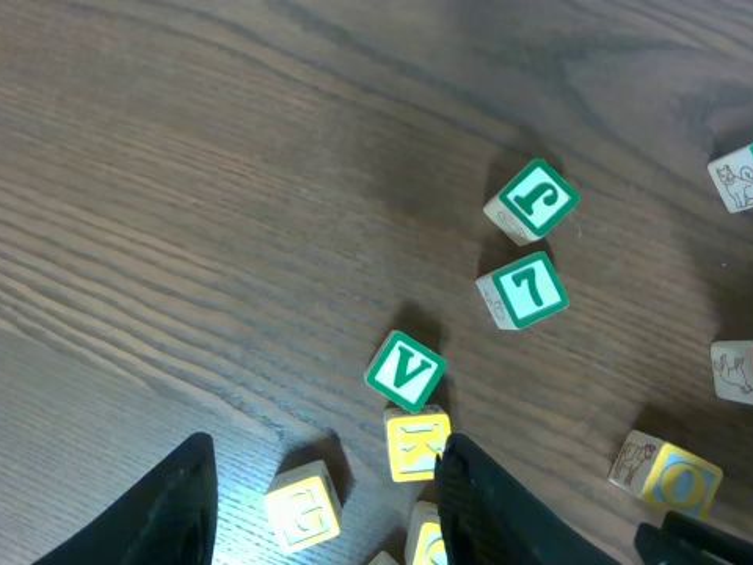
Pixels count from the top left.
### Moving the yellow block near (x=686, y=477) horizontally to reach the yellow-edged block near (x=418, y=432): right or left?
A. left
B. right
A. left

### With a forward move of 20 centimetres, do the fingertips end up short of where they'd be level with the yellow block near (x=686, y=477)?
A. No
B. Yes
A. No

